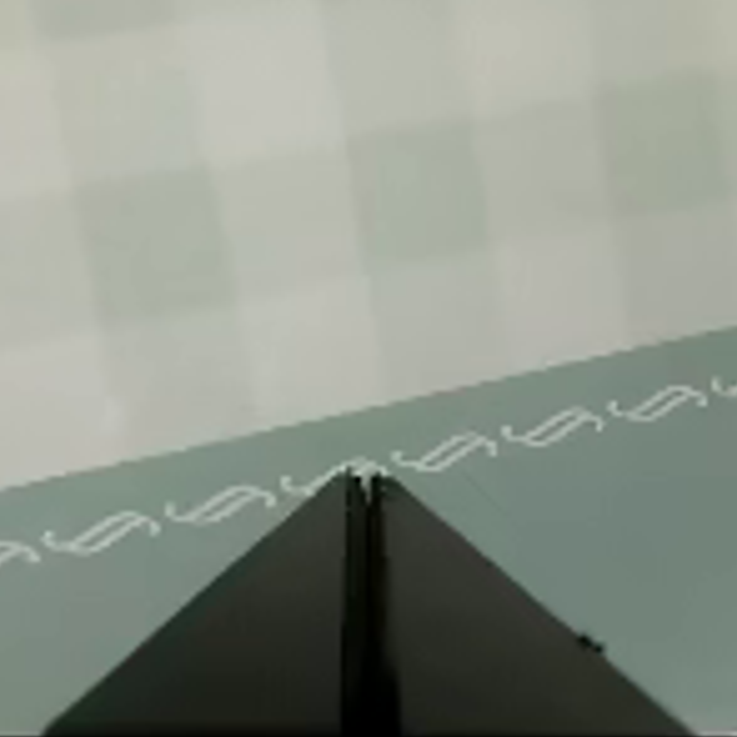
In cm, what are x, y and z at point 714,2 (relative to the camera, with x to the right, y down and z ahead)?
(10.7, -11.3, 36.7)

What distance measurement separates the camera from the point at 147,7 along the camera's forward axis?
0.34 m

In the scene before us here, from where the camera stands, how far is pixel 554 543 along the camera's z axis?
38.2cm

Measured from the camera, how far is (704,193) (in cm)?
37.6

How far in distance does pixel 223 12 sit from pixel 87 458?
0.439ft

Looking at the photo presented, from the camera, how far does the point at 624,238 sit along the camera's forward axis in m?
0.37

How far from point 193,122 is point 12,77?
0.166 ft

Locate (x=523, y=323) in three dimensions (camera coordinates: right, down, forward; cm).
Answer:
(4.8, -1.4, 37.1)

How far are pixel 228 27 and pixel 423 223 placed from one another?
80mm

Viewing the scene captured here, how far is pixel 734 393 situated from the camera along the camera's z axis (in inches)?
15.27

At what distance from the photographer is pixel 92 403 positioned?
34.9 cm

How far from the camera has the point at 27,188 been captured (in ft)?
1.11

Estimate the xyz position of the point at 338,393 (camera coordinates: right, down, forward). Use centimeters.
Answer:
(-0.9, 0.8, 36.3)

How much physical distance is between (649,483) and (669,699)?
73mm

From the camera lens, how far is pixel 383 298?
0.36 m

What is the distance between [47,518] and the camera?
1.153ft

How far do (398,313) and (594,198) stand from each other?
0.07 metres

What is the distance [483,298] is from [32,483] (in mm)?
144
